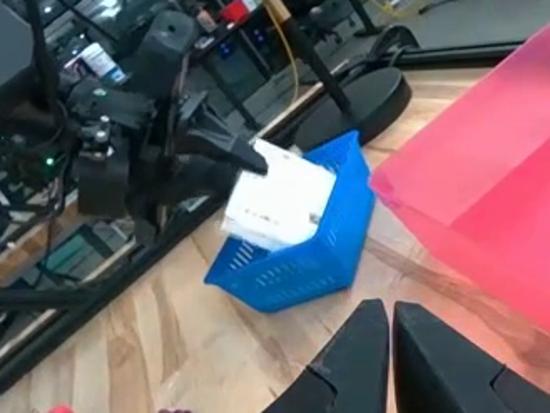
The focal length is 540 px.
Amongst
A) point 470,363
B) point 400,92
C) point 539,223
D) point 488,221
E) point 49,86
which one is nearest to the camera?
point 470,363

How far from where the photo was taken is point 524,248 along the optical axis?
12.20 inches

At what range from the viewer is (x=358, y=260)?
0.419m

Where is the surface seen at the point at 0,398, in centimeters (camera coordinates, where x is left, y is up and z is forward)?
(33.6, -23.9, 70.7)

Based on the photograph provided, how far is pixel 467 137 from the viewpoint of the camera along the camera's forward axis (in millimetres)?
366

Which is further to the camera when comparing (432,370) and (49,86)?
(49,86)

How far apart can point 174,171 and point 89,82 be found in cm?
9.0

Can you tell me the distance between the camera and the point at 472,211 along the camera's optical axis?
1.215 feet

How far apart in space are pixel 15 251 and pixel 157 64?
1540 mm

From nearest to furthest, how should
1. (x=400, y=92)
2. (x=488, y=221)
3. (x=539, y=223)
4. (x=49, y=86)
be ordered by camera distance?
(x=539, y=223)
(x=488, y=221)
(x=49, y=86)
(x=400, y=92)

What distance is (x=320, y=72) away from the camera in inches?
25.18

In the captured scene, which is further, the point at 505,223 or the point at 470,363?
the point at 505,223

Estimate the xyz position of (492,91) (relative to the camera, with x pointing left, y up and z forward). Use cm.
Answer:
(-14.9, 8.0, 36.3)

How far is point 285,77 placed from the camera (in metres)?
4.920

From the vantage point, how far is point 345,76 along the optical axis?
799 millimetres

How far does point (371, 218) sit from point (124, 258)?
430 millimetres

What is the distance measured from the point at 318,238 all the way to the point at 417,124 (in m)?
0.233

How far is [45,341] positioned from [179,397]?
36.1cm

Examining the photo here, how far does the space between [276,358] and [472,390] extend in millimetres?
335

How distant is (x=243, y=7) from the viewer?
464.9 centimetres

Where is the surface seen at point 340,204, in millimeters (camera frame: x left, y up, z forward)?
(-51, 1, 418)

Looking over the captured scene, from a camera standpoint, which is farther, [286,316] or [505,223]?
[286,316]

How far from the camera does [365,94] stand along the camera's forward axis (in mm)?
647
